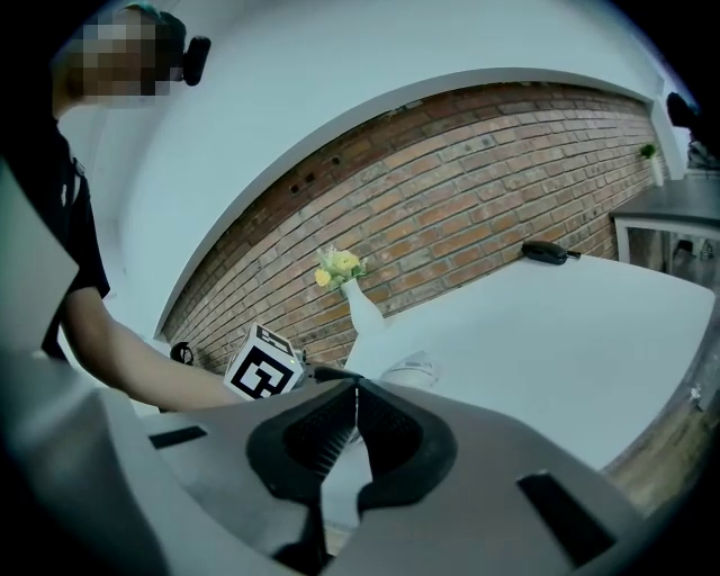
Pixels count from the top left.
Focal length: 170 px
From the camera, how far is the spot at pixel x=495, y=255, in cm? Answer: Approximately 50.3 centimeters.
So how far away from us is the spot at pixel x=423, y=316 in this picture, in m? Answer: Approximately 0.514 meters.
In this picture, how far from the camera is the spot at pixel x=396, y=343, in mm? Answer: Approximately 454 millimeters.
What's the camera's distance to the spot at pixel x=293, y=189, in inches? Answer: Approximately 23.0 inches.
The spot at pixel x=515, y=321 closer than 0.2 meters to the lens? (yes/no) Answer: No.
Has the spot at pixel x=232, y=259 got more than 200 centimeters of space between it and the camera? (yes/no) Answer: No.
